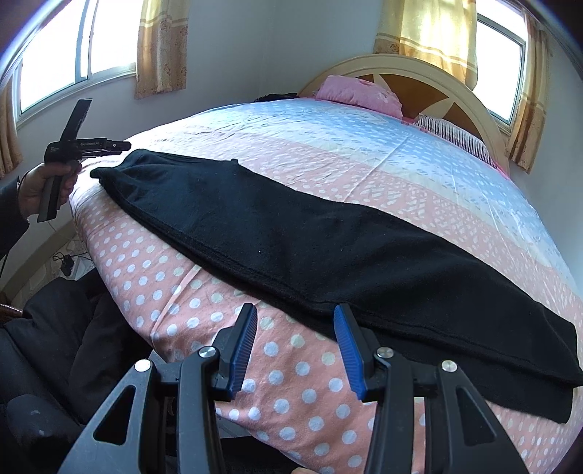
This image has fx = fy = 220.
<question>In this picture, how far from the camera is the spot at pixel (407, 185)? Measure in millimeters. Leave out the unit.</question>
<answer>370</answer>
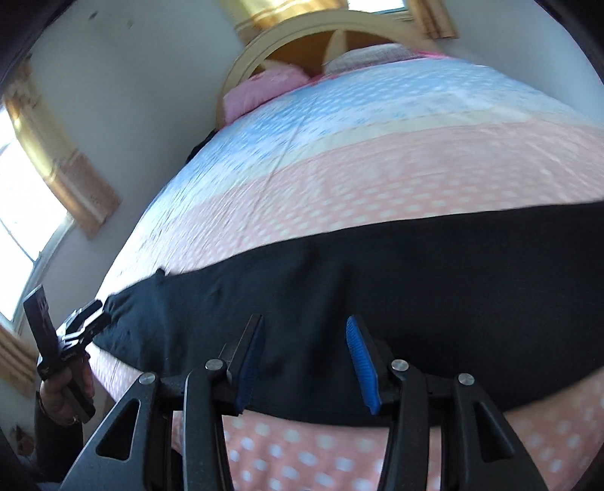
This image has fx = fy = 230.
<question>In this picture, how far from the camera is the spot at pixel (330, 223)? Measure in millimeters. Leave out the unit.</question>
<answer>231</answer>
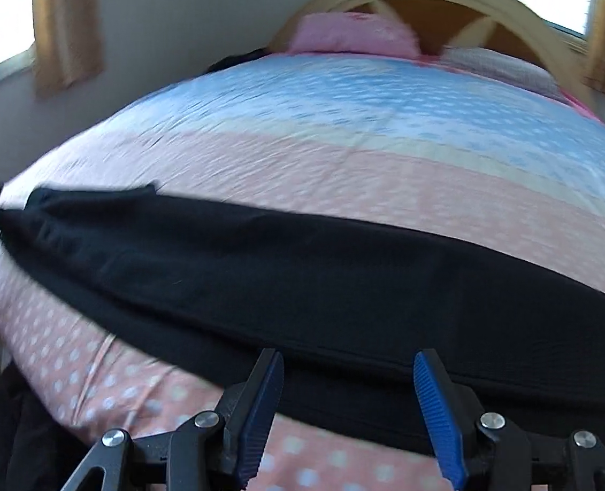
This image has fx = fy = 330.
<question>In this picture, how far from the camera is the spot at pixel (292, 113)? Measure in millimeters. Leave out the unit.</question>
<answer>567</answer>
